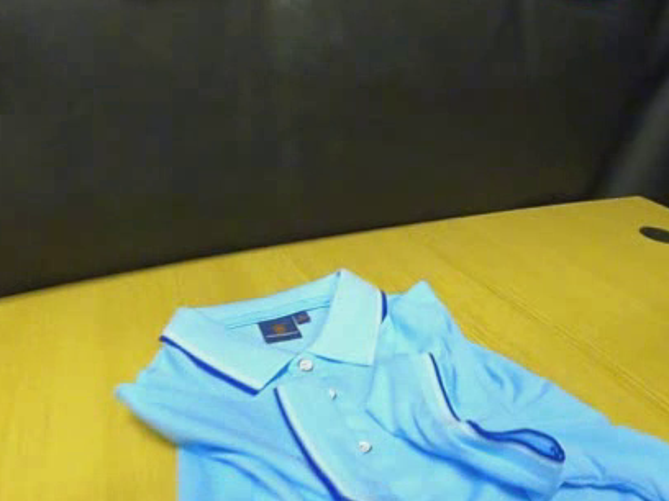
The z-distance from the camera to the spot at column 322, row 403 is 0.297 m.
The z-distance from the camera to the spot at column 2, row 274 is 0.433 m.
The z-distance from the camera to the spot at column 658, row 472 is 0.209 m.
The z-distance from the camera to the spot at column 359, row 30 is 0.460 m.
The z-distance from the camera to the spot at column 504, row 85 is 0.543 m.
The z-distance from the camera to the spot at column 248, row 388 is 0.319 m.
